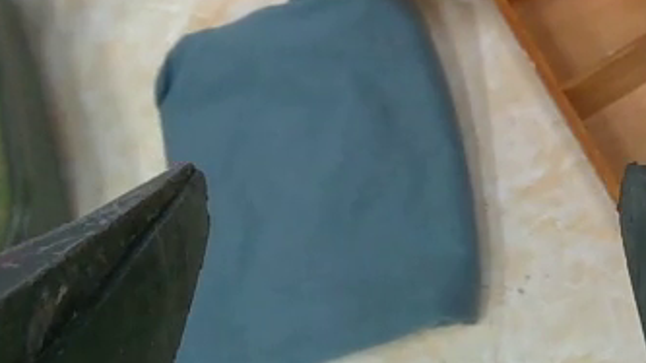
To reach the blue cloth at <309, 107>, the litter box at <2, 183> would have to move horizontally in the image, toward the right.
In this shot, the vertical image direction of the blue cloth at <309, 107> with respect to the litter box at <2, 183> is up.
